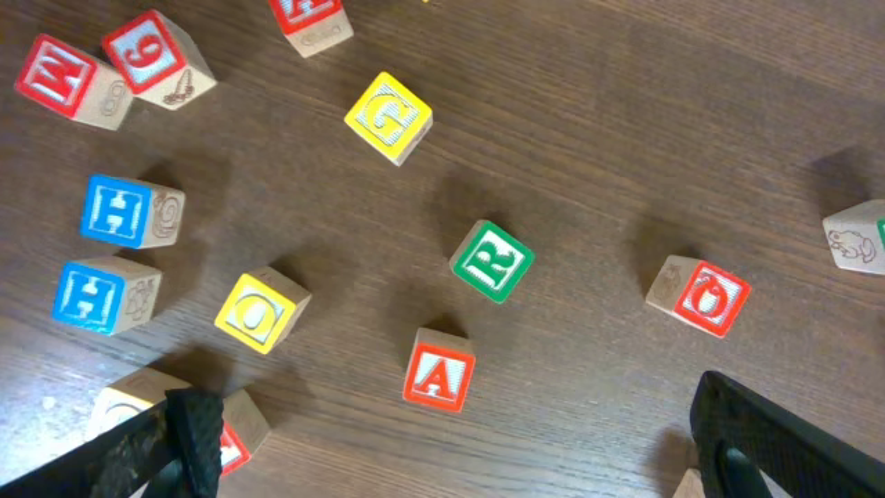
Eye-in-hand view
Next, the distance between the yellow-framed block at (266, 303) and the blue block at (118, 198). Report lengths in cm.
approx 8.6 cm

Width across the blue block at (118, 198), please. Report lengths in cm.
Roughly 3.0 cm.

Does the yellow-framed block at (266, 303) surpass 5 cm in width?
no

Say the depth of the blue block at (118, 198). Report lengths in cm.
I'd say 21.3 cm.

